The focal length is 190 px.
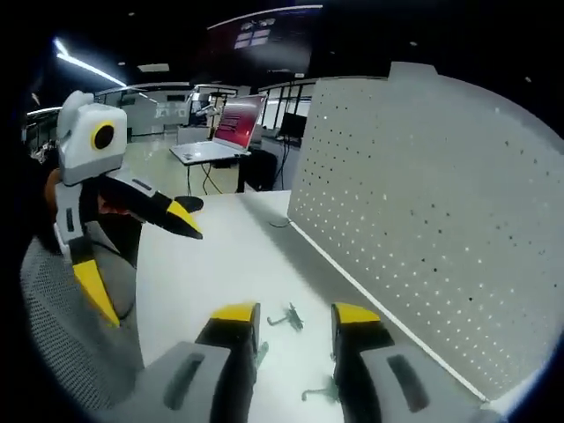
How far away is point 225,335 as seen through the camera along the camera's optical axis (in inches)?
2.75

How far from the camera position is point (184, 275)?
268 millimetres

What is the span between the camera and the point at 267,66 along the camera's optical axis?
1.607 feet

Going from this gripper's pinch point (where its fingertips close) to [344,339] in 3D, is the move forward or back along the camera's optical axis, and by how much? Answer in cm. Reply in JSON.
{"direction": "back", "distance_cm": 5.8}

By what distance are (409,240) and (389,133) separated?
0.166m

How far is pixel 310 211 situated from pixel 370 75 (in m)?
3.894

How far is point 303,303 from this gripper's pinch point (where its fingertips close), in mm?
173

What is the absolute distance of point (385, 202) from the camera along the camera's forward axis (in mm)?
268

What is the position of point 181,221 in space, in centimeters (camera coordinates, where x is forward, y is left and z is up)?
(16.0, 11.0, -0.5)

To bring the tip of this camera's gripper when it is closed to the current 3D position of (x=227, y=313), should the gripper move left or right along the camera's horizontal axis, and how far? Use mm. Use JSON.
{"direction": "left", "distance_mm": 48}

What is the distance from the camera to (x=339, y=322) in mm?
84

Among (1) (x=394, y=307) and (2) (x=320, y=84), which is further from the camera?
(2) (x=320, y=84)

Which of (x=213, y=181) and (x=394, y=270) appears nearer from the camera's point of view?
(x=394, y=270)

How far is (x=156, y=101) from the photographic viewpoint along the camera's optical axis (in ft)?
11.301

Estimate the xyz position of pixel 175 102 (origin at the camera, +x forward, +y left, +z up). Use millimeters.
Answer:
(3838, 3376, 3275)

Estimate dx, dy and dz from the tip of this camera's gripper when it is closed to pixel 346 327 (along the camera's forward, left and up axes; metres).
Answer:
(-0.049, -0.015, 0.000)

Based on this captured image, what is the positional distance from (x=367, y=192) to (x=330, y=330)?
0.752 ft

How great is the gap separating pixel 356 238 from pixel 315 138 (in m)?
0.227

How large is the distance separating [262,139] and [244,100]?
242.0 cm

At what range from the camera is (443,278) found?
0.622ft

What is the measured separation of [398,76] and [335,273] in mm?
384

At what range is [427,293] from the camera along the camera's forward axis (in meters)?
0.210

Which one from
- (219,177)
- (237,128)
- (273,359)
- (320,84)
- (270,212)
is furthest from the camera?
(219,177)

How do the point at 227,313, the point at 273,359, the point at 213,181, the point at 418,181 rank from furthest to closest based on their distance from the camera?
the point at 213,181 > the point at 418,181 > the point at 273,359 > the point at 227,313

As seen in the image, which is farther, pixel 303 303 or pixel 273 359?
pixel 303 303

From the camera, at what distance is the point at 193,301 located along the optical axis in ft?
0.753

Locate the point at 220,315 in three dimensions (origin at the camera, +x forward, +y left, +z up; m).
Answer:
(0.087, 0.040, -0.054)
